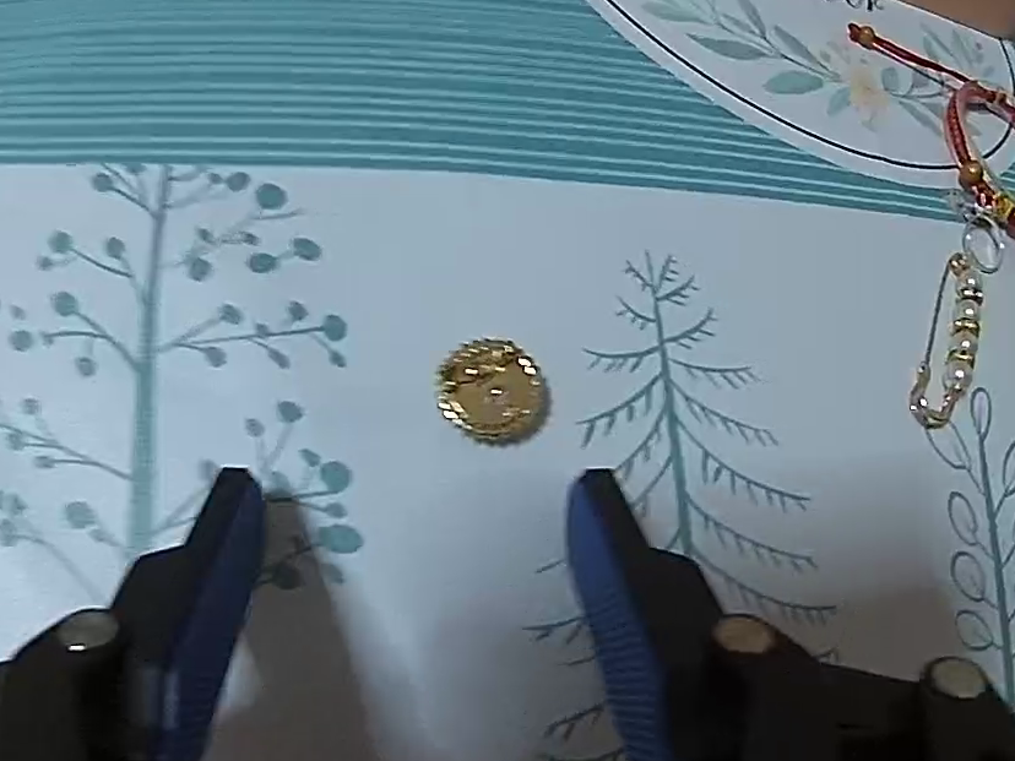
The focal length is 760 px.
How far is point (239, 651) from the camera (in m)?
0.117
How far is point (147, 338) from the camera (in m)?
0.142
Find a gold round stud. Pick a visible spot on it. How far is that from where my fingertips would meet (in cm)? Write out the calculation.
Where the fingertips would meet: at (403, 495), depth ≈ 13.1 cm
Gold round stud: at (487, 384), depth ≈ 14.1 cm
Ahead = object depth − fingertip depth = 14.1 − 13.1 = 1.0 cm
Right of the fingertips ≈ 1.6 cm
Down from the fingertips ≈ -1.9 cm
Distance = √(ahead² + right² + down²) = √(1.0² + 1.6² + (-1.9)²) = 2.7 cm
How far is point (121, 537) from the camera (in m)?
0.124
